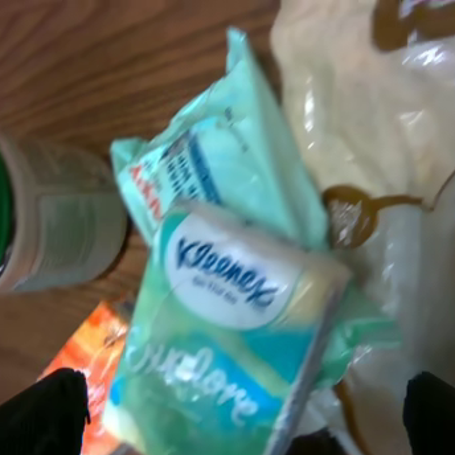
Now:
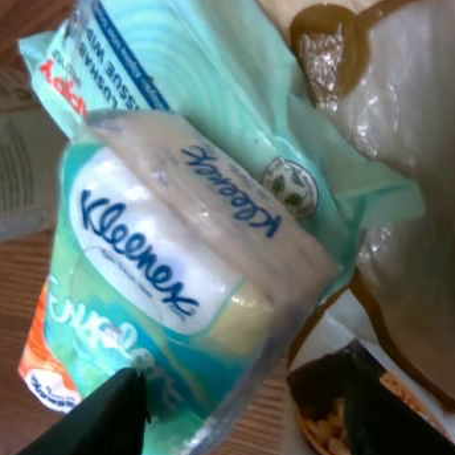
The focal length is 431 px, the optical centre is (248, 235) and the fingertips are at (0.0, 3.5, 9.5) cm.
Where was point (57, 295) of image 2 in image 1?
[137, 343]
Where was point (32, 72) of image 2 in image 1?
[118, 169]
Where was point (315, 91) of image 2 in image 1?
[334, 238]
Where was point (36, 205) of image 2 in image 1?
[86, 265]
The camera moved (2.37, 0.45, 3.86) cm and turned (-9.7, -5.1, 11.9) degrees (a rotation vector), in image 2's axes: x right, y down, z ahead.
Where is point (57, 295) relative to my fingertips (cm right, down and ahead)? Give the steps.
In image 1: (137, 343)
Lens distortion: small
Without the rotation = (137, 343) rotated by (9.7, 5.1, -11.9) degrees = (196, 283)
Disparity in x = 196 - 57 = 139 px
Pixels from centre = 196 - 248 = -52 px
Depth = (focal length × move right - pixels from centre × move ahead) / disparity = (431 × 2.37 - (-52) × 3.86) / 139 = (1021.47 - (-200.72)) / 139 = 1222.19 / 139 = 8.8 cm
Right of the camera = (x - centre x) × depth / focal length = (57 - 248) × 8.8 / 431 = -3.9 cm
Down from the camera = (y - centre y) × depth / focal length = (295 - 235) × 8.8 / 431 = 1.2 cm
Offset = (right, down, depth) - fingertips = (-3.9, 1.2, 8.8) - (0.0, 3.5, 9.5) = (-3.9, -2.3, -0.7) cm
Between the fingers? no
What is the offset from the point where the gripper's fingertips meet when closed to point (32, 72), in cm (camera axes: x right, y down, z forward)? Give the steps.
In image 1: (118, 169)
Lens distortion: small
Without the rotation = (118, 169) rotated by (9.7, 5.1, -11.9) degrees = (136, 120)
Disparity in x = 136 - 32 = 104 px
Pixels from centre = 136 - 248 = -112 px
Depth = (focal length × move right - pixels from centre × move ahead) / disparity = (431 × 2.37 - (-112) × 3.86) / 104 = (1021.47 - (-432.32)) / 104 = 1453.79 / 104 = 14.0 cm
Right of the camera = (x - centre x) × depth / focal length = (32 - 248) × 14.0 / 431 = -7.0 cm
Down from the camera = (y - centre y) × depth / focal length = (72 - 235) × 14.0 / 431 = -5.3 cm
Offset = (right, down, depth) - fingertips = (-7.0, -5.3, 14.0) - (0.0, 3.5, 9.5) = (-7.0, -8.8, 4.5) cm
Between the fingers? no
